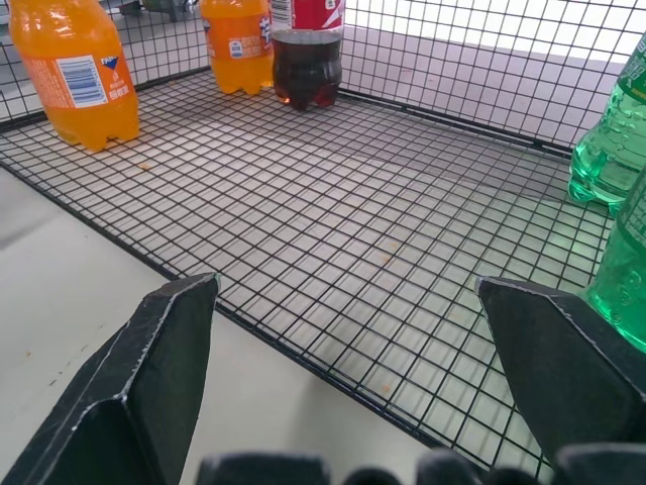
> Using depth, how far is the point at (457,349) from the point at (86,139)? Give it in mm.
About 278 millimeters.
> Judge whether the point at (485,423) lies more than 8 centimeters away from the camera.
Yep.
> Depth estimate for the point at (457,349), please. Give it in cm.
About 17.1 centimeters.
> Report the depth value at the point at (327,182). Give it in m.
About 0.269 meters.
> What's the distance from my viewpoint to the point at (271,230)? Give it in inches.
About 9.0 inches.
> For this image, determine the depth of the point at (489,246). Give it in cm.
About 22.4 centimeters.
